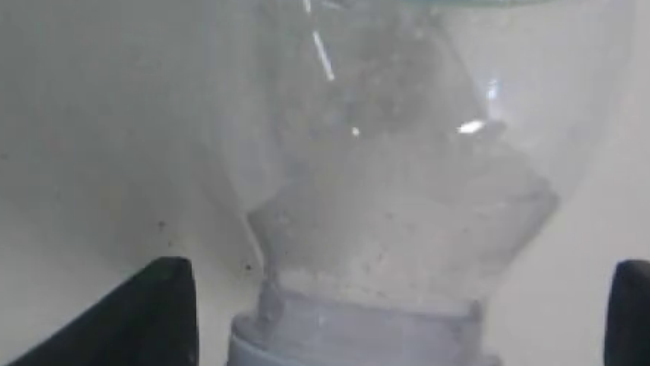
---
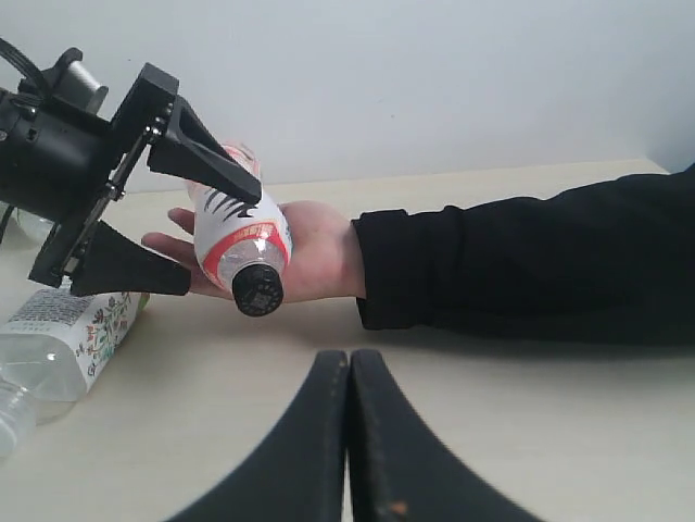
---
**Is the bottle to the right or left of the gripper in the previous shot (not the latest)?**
right

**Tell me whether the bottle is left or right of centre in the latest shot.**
left

